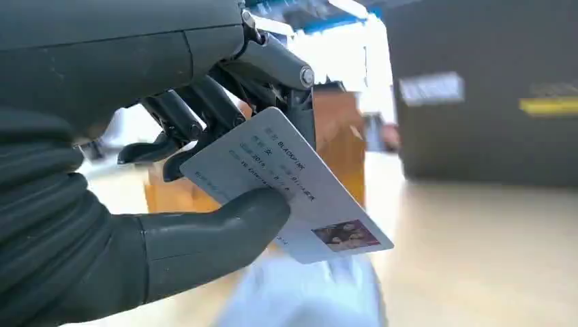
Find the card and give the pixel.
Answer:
[285, 184]

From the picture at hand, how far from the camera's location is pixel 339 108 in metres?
0.31

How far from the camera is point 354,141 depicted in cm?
31.2

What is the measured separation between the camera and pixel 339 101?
0.31m

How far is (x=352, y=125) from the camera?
0.31 meters
